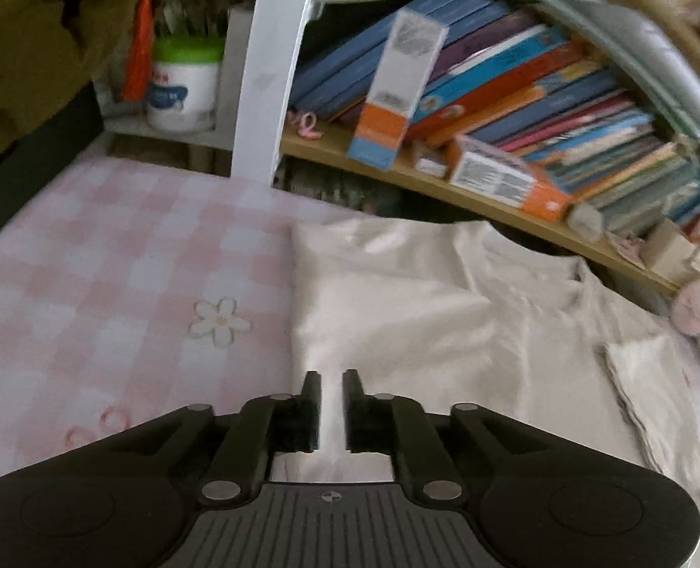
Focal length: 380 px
- between the point at (391, 60) and the point at (284, 212) which is further from camera
- The point at (284, 212), by depth.
- Q: distance between the point at (272, 393) and the point at (59, 157)?
- My estimate is 30.1 cm.
- Tell me how far into the scene the point at (59, 157) sits, measured from the camera.
- That's 26.7 cm.
- Which is closest to the camera between the point at (436, 302) and the point at (107, 300)?
- Should be the point at (107, 300).
- How far from the camera would you say the point at (633, 281) is?
- About 43.6 cm.
